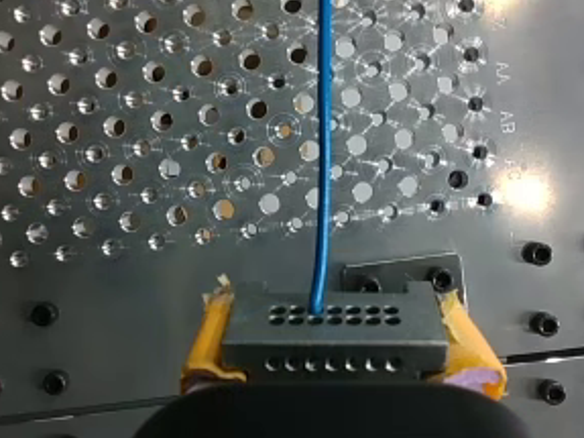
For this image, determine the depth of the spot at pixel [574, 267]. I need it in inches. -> 10 inches
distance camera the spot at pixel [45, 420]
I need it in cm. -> 27 centimetres
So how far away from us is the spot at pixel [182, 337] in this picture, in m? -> 0.27 metres
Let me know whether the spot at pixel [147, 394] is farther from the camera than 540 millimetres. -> no
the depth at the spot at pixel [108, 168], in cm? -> 26 centimetres
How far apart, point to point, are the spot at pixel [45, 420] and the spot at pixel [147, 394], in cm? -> 5 centimetres
